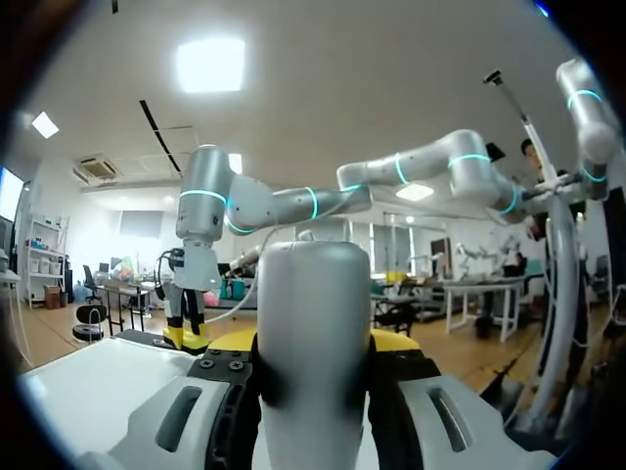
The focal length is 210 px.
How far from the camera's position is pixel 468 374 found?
121.0 centimetres

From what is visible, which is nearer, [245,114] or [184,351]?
[184,351]

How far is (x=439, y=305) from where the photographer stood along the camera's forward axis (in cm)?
372.4

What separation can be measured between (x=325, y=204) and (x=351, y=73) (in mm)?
1675

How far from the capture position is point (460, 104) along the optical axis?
1.477 meters

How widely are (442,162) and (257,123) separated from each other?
2292mm

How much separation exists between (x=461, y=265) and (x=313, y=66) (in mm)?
3563

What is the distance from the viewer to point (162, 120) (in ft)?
5.333

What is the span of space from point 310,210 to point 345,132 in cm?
222.9

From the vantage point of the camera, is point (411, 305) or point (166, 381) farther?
point (411, 305)

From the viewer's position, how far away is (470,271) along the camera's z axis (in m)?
2.881

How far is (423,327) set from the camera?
9.957 ft

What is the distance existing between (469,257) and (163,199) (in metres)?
6.163

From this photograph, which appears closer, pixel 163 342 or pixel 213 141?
pixel 163 342

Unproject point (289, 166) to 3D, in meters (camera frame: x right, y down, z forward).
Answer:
(-0.467, -1.217, 3.170)

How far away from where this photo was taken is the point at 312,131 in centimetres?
231.8

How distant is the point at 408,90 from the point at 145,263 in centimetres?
592.5

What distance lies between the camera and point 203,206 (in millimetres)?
327

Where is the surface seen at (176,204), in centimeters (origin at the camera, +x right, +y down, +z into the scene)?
(-327.8, -88.7, 394.1)

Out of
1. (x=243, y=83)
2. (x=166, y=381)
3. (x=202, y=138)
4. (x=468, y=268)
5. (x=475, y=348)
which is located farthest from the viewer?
(x=468, y=268)

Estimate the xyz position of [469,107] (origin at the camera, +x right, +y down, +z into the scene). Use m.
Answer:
(1.698, -1.512, 1.464)

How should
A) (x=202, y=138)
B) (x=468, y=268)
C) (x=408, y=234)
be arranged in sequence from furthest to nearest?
1. (x=408, y=234)
2. (x=468, y=268)
3. (x=202, y=138)

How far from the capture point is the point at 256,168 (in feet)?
10.445
